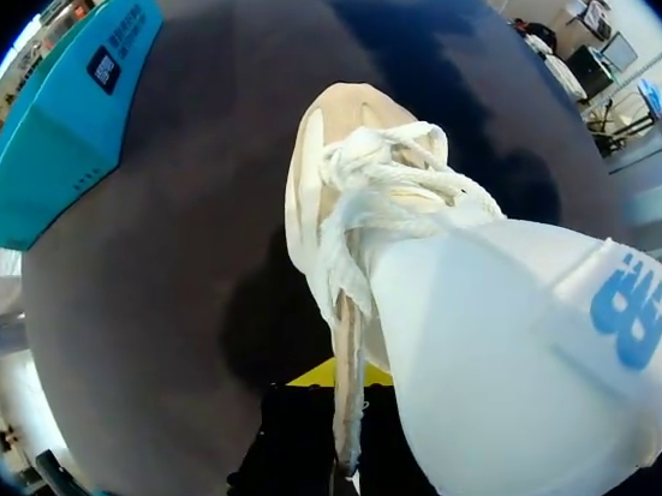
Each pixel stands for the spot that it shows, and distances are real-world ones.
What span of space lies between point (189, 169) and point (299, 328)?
0.522 ft

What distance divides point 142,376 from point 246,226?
0.167 m

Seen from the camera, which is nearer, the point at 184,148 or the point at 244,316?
the point at 244,316

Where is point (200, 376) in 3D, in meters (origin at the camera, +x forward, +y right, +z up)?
(0.160, -0.103, -0.097)

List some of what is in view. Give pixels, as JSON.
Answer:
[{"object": "laces", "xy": [386, 178]}]

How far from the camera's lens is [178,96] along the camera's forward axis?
201mm

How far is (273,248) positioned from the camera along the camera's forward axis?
176 mm

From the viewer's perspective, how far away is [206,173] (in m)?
0.185

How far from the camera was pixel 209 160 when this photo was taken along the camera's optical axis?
187 millimetres

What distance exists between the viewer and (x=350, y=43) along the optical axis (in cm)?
21.2

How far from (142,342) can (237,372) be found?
94 millimetres

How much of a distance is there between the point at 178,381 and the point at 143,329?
0.053 metres

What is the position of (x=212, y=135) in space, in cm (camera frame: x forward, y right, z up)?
(19.1, -10.6, 10.0)

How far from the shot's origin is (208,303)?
16.9 cm

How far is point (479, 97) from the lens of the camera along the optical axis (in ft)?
0.666

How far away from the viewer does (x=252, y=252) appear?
175 mm

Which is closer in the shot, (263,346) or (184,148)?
(263,346)
